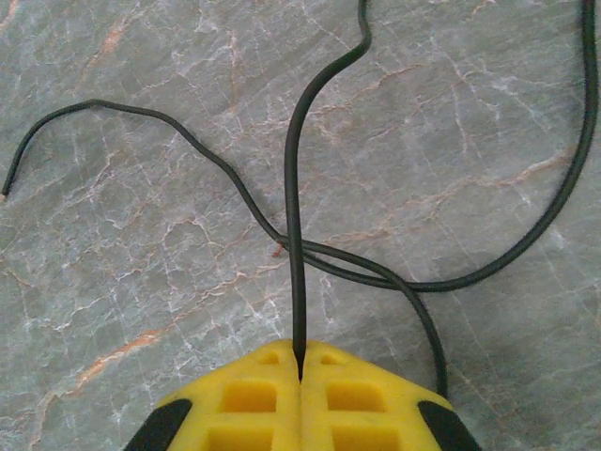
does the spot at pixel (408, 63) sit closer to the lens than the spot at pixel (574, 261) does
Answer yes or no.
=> No
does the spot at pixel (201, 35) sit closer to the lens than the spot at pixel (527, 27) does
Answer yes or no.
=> No
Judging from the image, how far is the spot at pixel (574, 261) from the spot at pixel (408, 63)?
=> Approximately 89 millimeters
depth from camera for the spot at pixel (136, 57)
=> Approximately 198 millimeters
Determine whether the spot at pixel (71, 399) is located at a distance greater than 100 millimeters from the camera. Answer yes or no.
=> Yes
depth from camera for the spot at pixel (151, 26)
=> Approximately 198 millimeters
